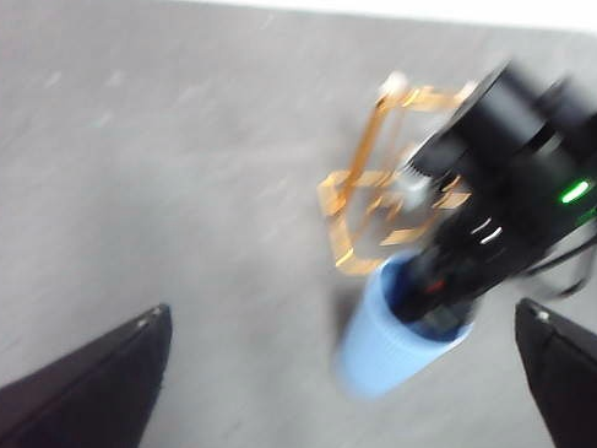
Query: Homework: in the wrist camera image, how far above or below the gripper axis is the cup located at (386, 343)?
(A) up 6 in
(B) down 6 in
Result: (B)
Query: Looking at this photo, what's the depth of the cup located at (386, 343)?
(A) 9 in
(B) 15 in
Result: (B)
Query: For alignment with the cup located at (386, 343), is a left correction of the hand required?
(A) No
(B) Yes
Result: (A)
